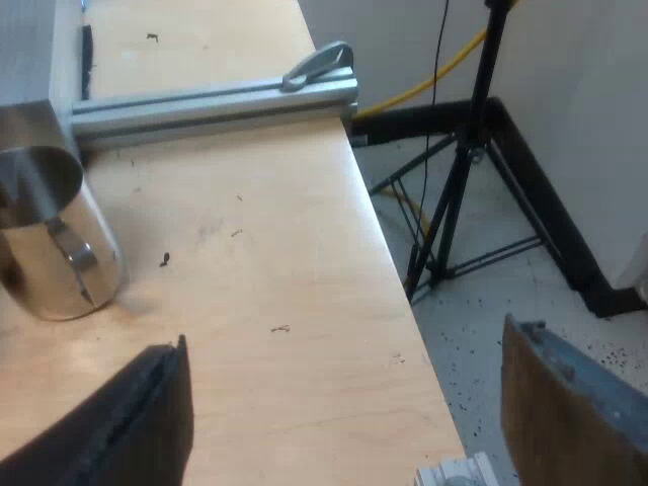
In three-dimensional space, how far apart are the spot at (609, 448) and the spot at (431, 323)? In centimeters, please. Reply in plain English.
Straight-line distance, the spot at (609, 448) to the spot at (431, 323): 131.5 cm.
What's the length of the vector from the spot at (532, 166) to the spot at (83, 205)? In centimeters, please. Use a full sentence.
As the crow flies, the spot at (532, 166) to the spot at (83, 205) is 140.9 cm.
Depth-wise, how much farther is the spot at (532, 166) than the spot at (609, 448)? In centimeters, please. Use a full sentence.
Subtracting the depth of the spot at (609, 448) from that of the spot at (532, 166) gives 152.4 cm.
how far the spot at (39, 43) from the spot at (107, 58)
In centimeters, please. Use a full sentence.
The spot at (107, 58) lies at a distance from the spot at (39, 43) of about 13.0 cm.
